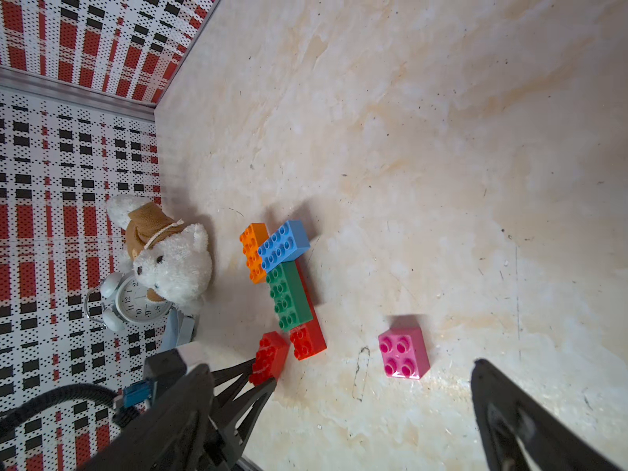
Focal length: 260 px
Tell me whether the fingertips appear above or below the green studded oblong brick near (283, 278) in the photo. below
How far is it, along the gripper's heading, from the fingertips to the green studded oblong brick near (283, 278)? approximately 17.2 cm
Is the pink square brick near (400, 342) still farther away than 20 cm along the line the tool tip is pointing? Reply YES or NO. NO
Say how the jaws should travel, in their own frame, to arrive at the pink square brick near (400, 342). 5.0 cm right / 7.9 cm down / 8.9 cm forward
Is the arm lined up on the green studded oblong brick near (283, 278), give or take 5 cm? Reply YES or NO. NO
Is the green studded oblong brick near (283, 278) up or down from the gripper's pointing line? down
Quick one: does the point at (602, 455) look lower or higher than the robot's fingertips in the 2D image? lower
